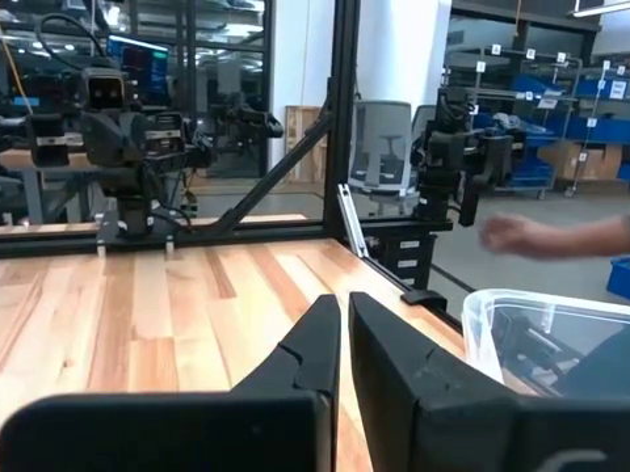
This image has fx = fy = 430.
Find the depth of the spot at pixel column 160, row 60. About 3.577 meters.
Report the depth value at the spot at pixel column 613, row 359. About 0.246 meters.
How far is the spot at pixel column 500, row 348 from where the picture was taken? About 0.258 meters.
